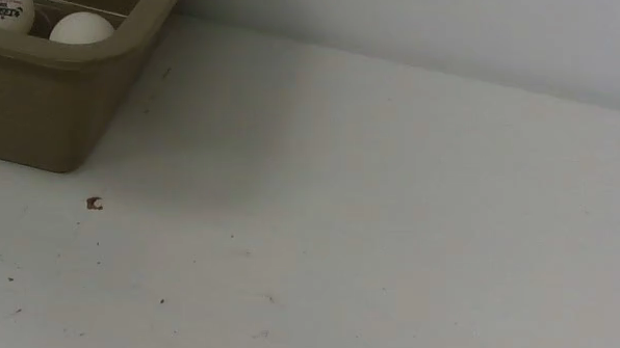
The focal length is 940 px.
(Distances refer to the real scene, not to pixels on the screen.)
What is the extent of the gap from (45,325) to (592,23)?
15.06 inches

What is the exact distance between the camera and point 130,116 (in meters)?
0.520

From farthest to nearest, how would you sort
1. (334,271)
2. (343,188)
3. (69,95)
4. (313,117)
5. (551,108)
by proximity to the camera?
(551,108) > (313,117) > (343,188) > (334,271) > (69,95)

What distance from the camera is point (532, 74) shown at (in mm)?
623

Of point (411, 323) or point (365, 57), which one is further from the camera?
point (365, 57)

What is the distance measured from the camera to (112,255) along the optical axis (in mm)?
433

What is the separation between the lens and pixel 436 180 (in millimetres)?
522

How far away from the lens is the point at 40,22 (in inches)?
22.78

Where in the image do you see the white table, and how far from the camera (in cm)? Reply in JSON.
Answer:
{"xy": [364, 241], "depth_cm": 47.2}

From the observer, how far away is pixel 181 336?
15.82 inches

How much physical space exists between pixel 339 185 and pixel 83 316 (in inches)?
6.44

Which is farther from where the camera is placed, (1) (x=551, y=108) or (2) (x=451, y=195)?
(1) (x=551, y=108)

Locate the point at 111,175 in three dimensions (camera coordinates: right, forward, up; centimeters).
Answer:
(-10.2, 47.7, 0.0)

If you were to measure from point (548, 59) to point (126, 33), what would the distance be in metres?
0.308

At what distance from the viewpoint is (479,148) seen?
55.4cm

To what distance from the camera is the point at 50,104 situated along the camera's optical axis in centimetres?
42.3

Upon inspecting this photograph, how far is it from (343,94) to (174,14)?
0.442 ft

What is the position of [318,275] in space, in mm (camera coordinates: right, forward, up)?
(4, 447, -48)
